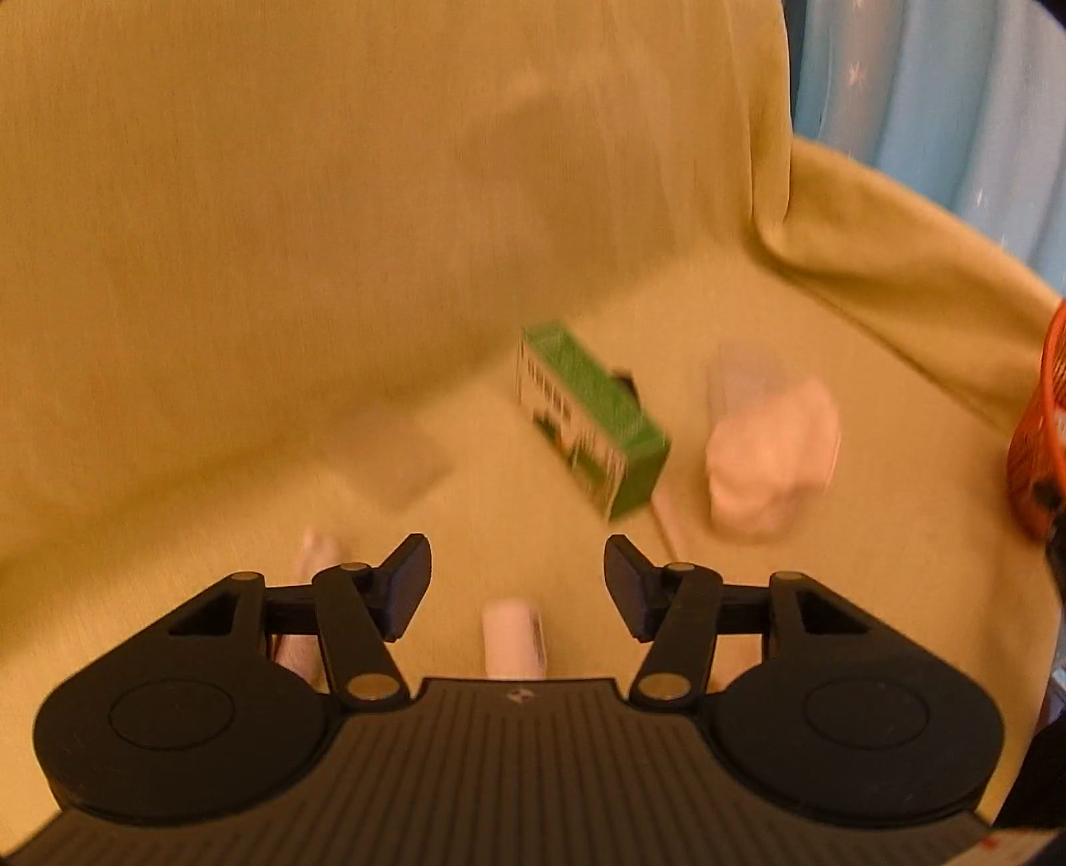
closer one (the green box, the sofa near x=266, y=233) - the sofa
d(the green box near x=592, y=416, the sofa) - 18.2 centimetres
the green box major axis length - 11.9 centimetres
